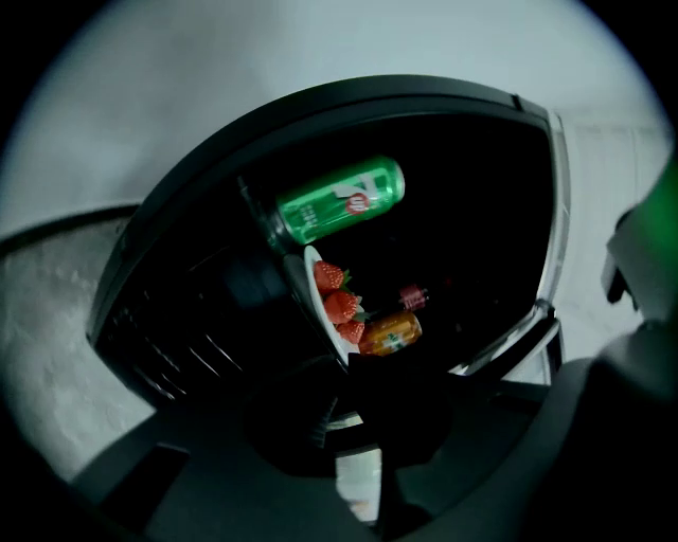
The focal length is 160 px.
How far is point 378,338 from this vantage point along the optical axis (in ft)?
0.763

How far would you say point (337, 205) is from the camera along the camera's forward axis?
0.126m

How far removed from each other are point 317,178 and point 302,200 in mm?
22

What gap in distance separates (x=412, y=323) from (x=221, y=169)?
0.286 metres

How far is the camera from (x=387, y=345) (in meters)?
0.230

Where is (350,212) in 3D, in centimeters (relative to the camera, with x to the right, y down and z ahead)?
(0.7, -5.1, 13.0)

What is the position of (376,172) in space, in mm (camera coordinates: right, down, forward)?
(30, -85, 120)

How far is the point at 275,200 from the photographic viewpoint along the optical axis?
116 mm

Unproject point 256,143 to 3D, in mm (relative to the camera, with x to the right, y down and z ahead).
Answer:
(-46, -71, 68)

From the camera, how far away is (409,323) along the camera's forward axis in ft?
0.780

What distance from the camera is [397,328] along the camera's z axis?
0.236 metres

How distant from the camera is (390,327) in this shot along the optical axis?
23.7cm

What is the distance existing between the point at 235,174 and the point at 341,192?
0.256 feet

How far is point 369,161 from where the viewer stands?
4.63 inches

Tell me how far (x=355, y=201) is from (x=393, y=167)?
0.154 ft

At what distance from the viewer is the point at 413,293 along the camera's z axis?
0.295 metres
